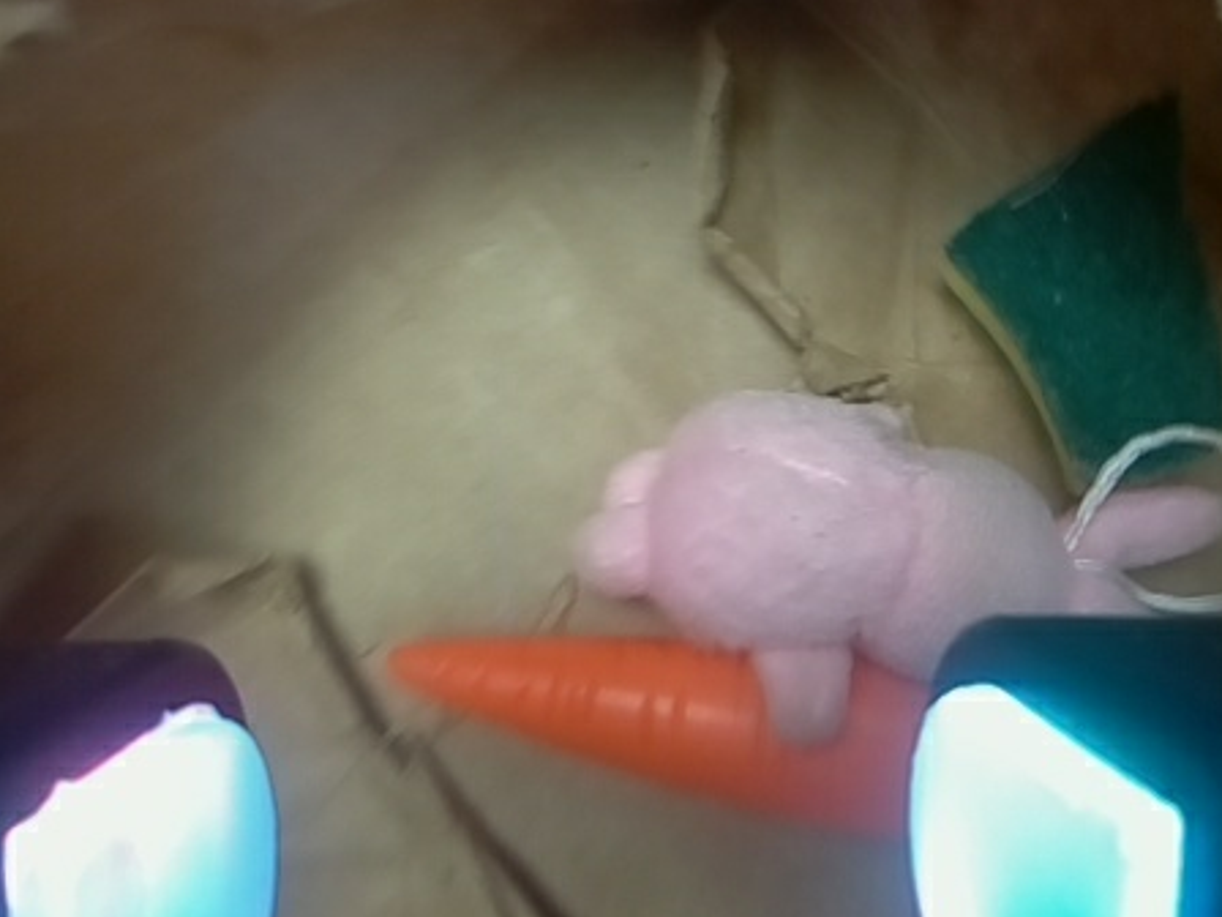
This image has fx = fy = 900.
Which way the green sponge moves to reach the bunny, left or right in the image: left.
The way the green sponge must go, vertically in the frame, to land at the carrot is down.
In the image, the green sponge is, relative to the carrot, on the right.
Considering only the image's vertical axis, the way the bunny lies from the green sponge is down.
